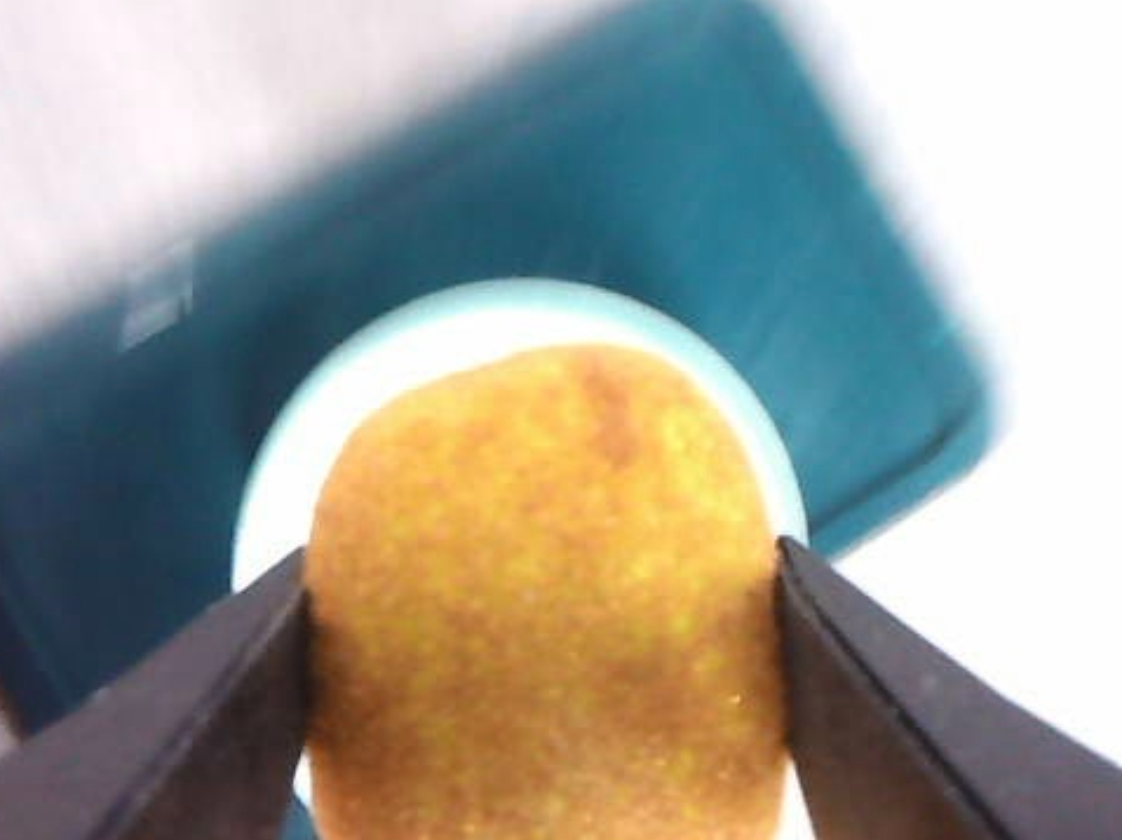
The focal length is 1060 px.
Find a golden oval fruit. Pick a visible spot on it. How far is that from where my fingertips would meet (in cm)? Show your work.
Where the fingertips would meet: pixel (556, 571), depth: about 12.3 cm
Golden oval fruit: pixel (545, 620), depth: about 10.3 cm
Ahead = object depth - fingertip depth = 10.3 - 12.3 = -2.0 cm
Right of the fingertips: about -0.1 cm
Down from the fingertips: about 0.0 cm
Distance = sqrt(ahead^2 + right^2 + down^2) = sqrt((-2.0)^2 + (-0.1)^2 + 0.0^2) = 2.0 cm
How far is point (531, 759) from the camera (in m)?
0.102
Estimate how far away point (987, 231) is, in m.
0.309
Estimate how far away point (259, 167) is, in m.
0.293
